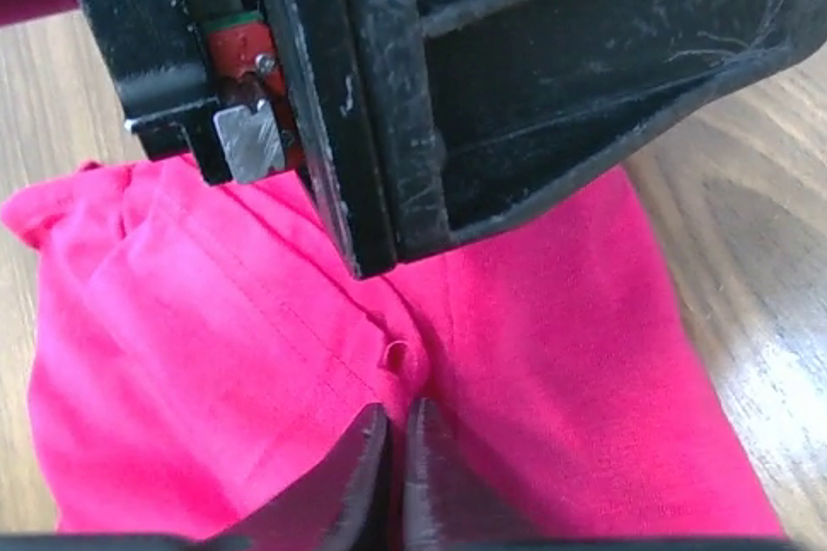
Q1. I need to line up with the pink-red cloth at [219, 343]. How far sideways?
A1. left: 5.2 cm

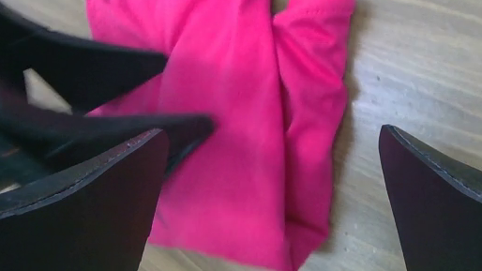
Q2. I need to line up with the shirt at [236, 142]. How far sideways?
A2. left: 2.4 cm

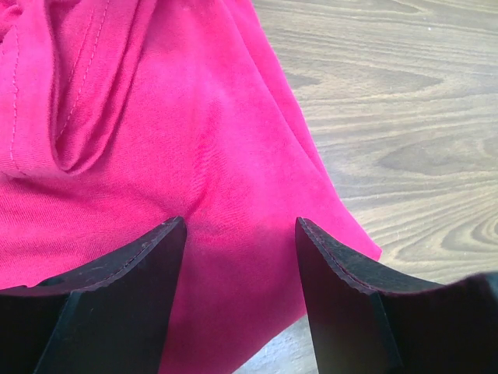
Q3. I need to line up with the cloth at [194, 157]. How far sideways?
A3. left: 2.0 cm

